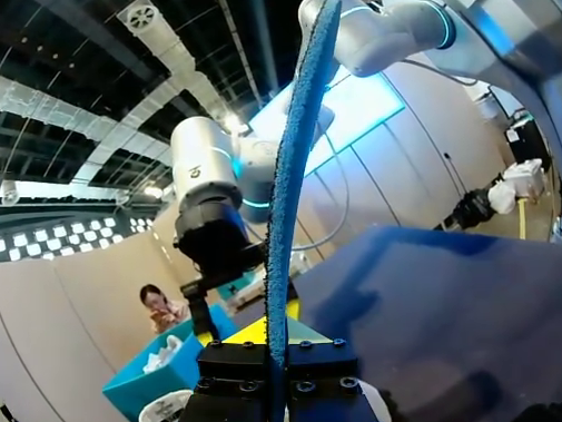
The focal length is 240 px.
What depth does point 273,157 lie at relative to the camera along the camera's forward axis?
0.389 m

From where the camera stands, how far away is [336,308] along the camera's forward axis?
51.0 centimetres

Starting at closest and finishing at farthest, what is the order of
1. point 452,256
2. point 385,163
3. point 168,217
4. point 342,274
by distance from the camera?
point 452,256 → point 342,274 → point 385,163 → point 168,217

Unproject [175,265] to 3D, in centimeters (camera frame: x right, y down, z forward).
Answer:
(-130.9, 65.8, 264.9)

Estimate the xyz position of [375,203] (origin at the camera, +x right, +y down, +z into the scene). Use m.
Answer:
(0.886, -0.082, 2.087)

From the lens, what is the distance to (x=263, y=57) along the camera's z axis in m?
4.369

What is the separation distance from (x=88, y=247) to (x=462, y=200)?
7044 mm

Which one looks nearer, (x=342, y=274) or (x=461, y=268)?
(x=461, y=268)

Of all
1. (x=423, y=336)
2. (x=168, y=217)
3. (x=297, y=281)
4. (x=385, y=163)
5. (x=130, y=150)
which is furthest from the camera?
(x=130, y=150)

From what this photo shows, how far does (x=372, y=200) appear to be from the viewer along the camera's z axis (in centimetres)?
209.1

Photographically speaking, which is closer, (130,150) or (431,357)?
(431,357)

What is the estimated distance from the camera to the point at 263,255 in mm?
265

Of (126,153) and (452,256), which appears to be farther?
(126,153)

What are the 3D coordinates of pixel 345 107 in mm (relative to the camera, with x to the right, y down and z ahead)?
(487, -792, 1622)

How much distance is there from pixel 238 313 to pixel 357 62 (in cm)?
98.8

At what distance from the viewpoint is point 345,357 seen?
0.069 metres

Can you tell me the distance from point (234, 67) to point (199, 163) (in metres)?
5.259

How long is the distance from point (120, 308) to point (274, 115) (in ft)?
7.314

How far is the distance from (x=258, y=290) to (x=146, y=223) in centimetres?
580.3

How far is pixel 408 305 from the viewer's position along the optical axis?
0.343 metres

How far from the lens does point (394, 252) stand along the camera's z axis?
59.3 centimetres

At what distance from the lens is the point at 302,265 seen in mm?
1880

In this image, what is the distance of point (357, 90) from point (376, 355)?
1745 mm
